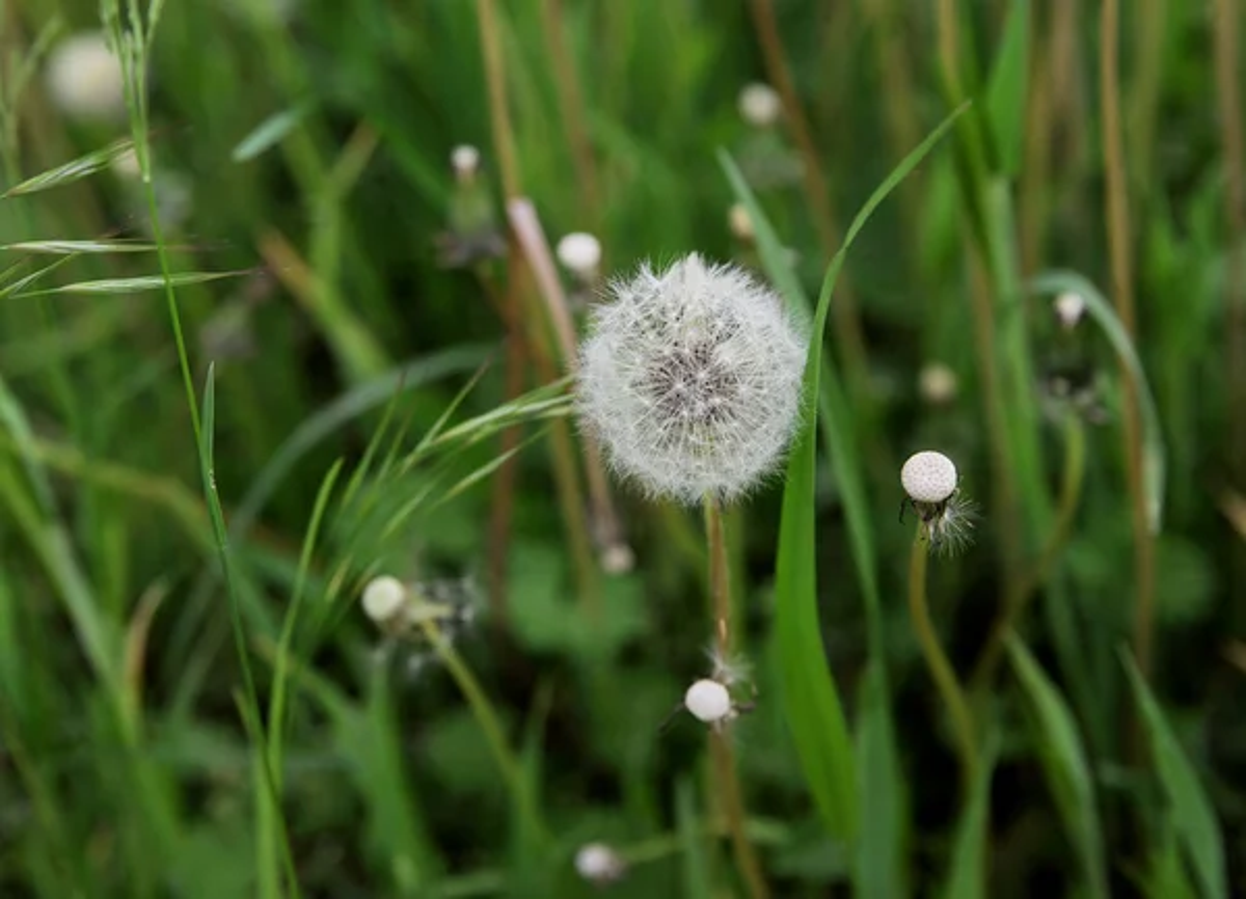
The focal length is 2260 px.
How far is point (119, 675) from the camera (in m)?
0.518
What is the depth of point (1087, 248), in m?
0.609
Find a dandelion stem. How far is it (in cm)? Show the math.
Pixel: (1047, 551)
Edges: (977, 692), (1085, 426)
Apparent span = sqrt((1085 - 977)^2 + (692 - 426)^2) = 287 px
Physical span ≈ 6.2 cm
Distance = focal length * physical span / apparent span = 2260 * 6.2 / 287 = 48.8 cm
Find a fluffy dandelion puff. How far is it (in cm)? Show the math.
Pixel: (692, 380)
Edges: (682, 260), (700, 499)
Apparent span = sqrt((700 - 682)^2 + (499 - 260)^2) = 240 px
Physical span ≈ 4.1 cm
Distance = focal length * physical span / apparent span = 2260 * 4.1 / 240 = 38.6 cm
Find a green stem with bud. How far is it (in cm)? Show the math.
Pixel: (941, 665)
Edges: (918, 526), (968, 794)
Apparent span = sqrt((968 - 918)^2 + (794 - 526)^2) = 273 px
Physical span ≈ 5.5 cm
Distance = focal length * physical span / apparent span = 2260 * 5.5 / 273 = 45.5 cm
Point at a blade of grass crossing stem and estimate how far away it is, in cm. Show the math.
Pixel: (800, 574)
Edges: (831, 829), (962, 106)
Apparent span = sqrt((962 - 831)^2 + (829 - 106)^2) = 735 px
Physical span ≈ 13.7 cm
Distance = focal length * physical span / apparent span = 2260 * 13.7 / 735 = 42.1 cm
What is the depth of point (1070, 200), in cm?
61.5
